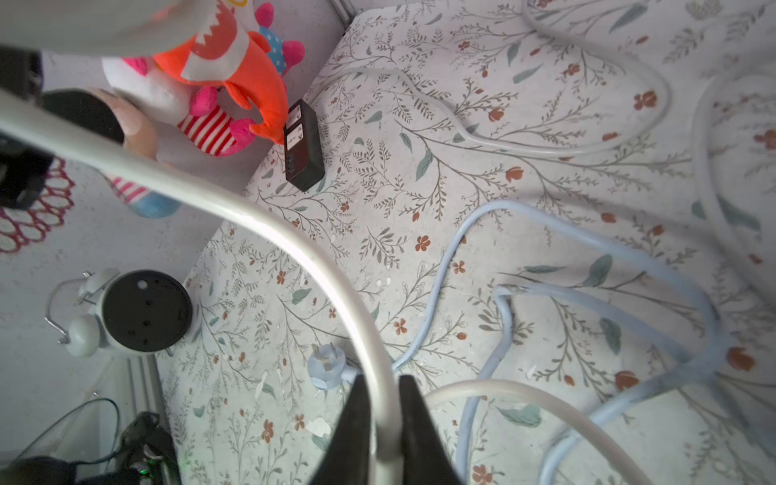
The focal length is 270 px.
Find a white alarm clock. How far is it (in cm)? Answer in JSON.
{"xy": [126, 313], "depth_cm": 37.2}
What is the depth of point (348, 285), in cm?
8.3
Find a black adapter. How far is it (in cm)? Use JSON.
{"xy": [303, 146], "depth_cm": 40.6}
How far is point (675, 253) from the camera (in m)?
0.179
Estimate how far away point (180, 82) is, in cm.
37.6
